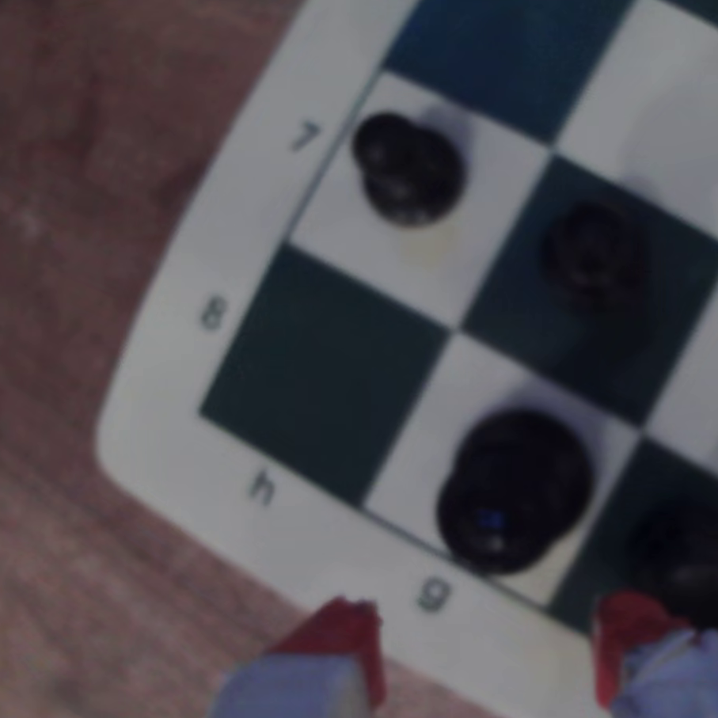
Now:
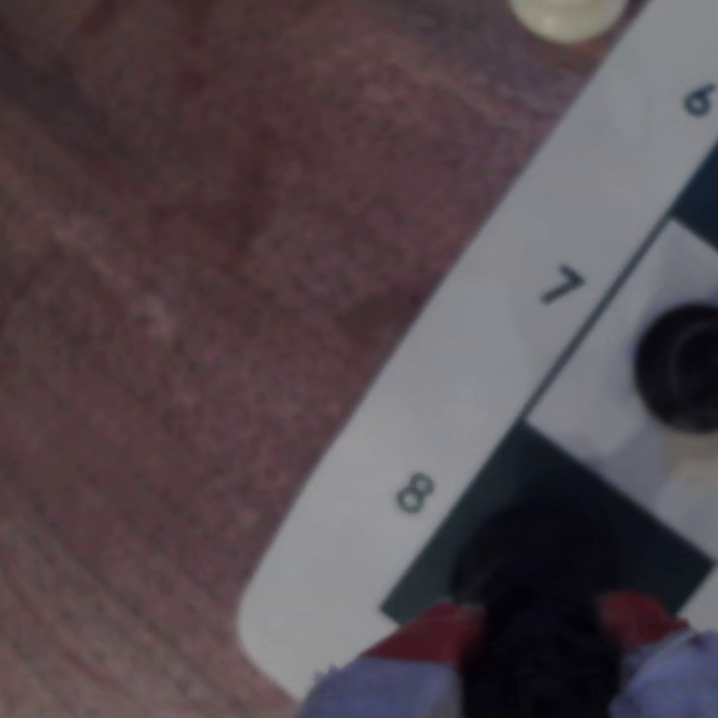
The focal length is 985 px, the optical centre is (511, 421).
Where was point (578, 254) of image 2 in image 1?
[315, 111]
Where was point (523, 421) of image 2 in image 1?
[287, 242]
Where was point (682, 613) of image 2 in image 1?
[431, 378]
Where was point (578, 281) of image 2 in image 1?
[316, 131]
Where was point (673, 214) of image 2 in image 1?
[384, 67]
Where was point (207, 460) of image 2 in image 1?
[67, 321]
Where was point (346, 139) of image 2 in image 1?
[149, 67]
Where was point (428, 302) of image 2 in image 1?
[211, 167]
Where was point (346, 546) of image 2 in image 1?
[168, 366]
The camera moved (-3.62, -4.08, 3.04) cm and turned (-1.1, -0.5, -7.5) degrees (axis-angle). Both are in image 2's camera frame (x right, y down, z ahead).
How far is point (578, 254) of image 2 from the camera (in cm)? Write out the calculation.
Match in image 1: (315, 111)
Lens distortion: too large to triangulate
Estimated depth ≈ 13.9 cm
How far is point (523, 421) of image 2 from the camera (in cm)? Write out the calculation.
Match in image 1: (287, 242)
Lens distortion: too large to triangulate
Estimated depth ≈ 14.1 cm
